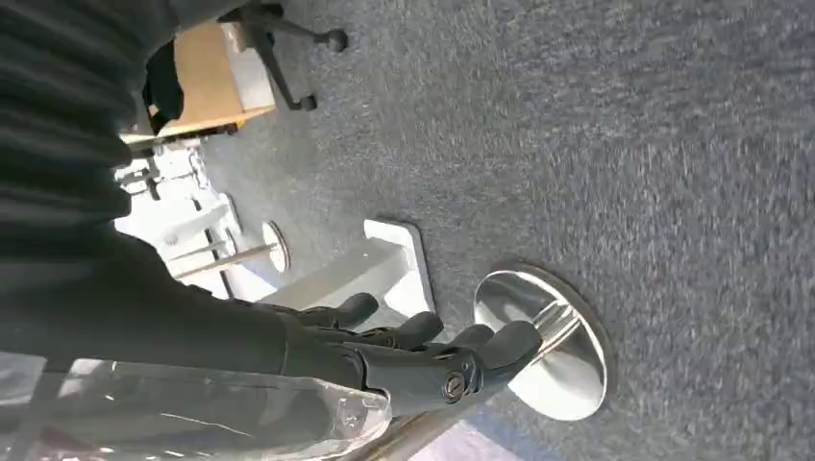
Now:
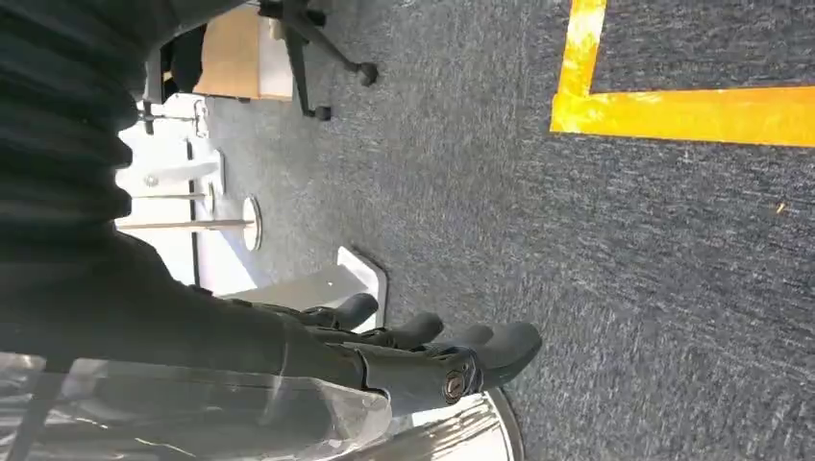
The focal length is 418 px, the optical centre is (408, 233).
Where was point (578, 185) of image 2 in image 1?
[575, 38]
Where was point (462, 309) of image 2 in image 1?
[500, 222]
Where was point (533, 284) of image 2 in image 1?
[562, 160]
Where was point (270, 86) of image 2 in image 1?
[252, 100]
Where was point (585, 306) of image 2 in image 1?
[622, 154]
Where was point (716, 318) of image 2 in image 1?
[761, 94]
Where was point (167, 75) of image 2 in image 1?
[153, 111]
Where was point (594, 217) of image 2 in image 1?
[601, 61]
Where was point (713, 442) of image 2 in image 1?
[799, 223]
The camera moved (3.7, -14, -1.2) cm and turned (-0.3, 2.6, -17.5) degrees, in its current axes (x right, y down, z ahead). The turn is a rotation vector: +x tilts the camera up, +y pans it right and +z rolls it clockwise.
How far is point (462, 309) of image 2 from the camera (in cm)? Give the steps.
Same point in image 1: (500, 222)
Lens distortion: small
Corrected for the turn = (500, 222) rotated by (0.3, -2.6, 17.5) degrees = (480, 245)
Disparity in y = 245 − 309 = -64 px
Pixels from centre = 245 − 233 = 12 px
Depth = (focal length × move down − pixels from centre × move ahead) / disparity = (418 × (-14) − 12 × (-1.2)) / (-64) = (-5852 − (-14.4)) / (-64) = -5837.6 / (-64) = 91.2 cm
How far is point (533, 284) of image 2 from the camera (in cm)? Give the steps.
Same point in image 1: (562, 160)
Lens distortion: small
Corrected for the turn = (562, 160) rotated by (0.3, -2.6, 17.5) degrees = (556, 205)
Disparity in y = 205 − 284 = -79 px
Pixels from centre = 205 − 233 = -28 px
Depth = (focal length × move down − pixels from centre × move ahead) / disparity = (418 × (-14) − (-28) × (-1.2)) / (-79) = (-5852 − 33.6) / (-79) = -5885.6 / (-79) = 74.5 cm
